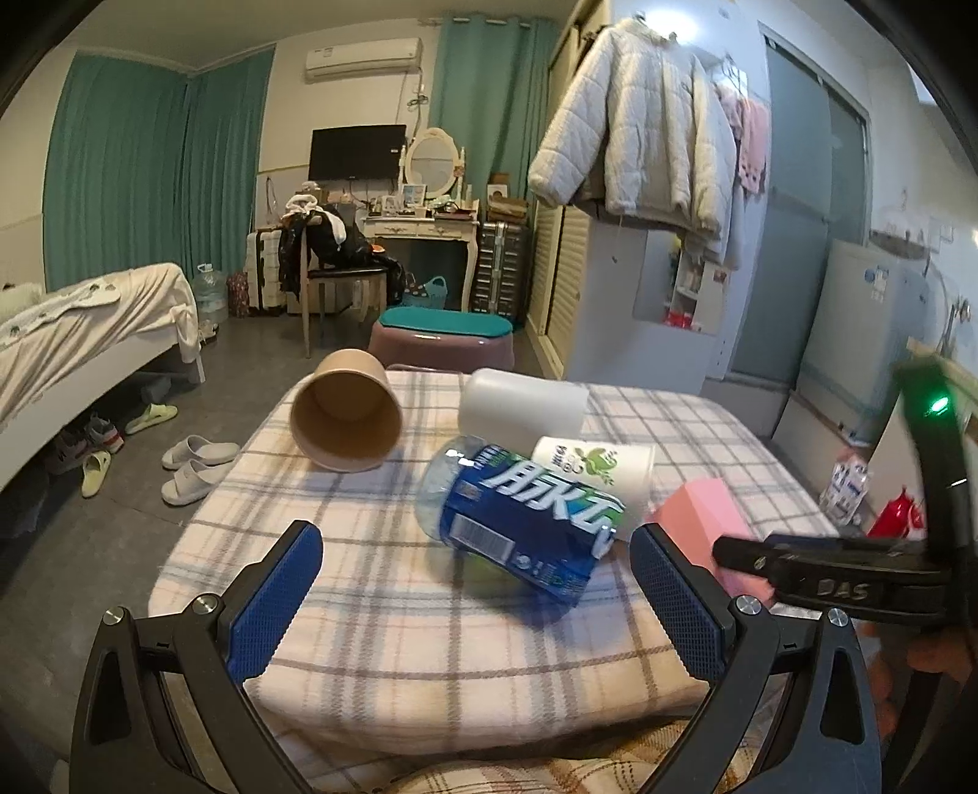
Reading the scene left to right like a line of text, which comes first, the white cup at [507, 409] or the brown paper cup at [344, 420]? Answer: the brown paper cup
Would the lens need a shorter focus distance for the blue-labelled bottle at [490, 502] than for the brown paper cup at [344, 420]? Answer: yes
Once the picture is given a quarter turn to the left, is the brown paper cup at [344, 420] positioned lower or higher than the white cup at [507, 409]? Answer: lower
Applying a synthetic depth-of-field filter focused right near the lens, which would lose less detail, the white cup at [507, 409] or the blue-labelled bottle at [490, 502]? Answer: the blue-labelled bottle
